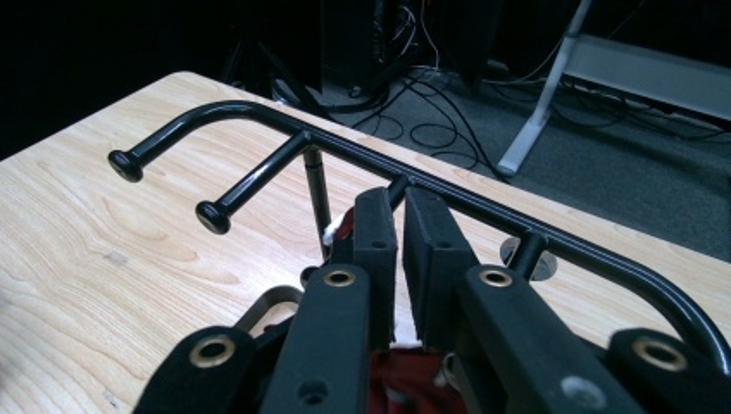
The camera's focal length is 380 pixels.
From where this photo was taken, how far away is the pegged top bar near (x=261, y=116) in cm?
Approximately 15.5 cm.
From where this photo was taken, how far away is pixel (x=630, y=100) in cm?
Approximately 157.9 cm.
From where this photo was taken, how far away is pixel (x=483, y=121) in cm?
Approximately 155.0 cm.
